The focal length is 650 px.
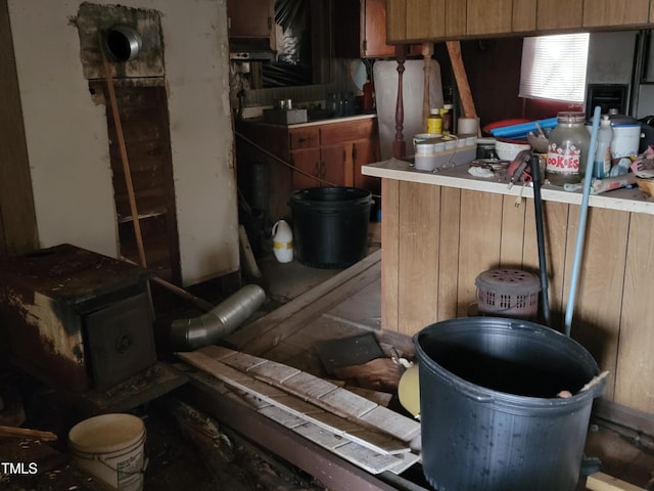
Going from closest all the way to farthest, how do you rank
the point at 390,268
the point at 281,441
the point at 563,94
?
the point at 281,441 < the point at 390,268 < the point at 563,94

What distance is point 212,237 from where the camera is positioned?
368 centimetres

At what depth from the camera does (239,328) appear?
3.32 metres

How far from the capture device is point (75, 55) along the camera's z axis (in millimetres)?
2924

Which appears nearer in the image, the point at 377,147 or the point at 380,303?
the point at 380,303

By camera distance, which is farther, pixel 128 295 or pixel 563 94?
pixel 563 94

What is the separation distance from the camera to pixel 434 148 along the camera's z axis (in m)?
2.74

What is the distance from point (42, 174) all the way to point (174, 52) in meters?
0.93

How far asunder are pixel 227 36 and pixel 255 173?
1.34 m

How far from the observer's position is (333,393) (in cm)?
250

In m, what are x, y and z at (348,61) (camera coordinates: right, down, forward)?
(0.21, -1.73, 6.09)

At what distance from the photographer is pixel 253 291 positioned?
3.41 meters

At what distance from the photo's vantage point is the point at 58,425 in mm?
2564

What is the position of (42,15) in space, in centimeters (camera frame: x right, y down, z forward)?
(-123, -99, 278)

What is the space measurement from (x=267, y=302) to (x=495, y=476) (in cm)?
214

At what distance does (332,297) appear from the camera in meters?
3.64

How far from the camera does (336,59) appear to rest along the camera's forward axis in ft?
19.5

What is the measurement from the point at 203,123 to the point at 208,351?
128cm

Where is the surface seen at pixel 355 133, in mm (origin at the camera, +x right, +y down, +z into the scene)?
(235, -934, 5387)

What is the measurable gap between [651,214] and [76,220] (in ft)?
7.99

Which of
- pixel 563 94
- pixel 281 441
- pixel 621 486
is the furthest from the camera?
pixel 563 94

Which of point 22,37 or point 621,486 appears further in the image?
point 22,37

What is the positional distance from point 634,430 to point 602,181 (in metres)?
0.91
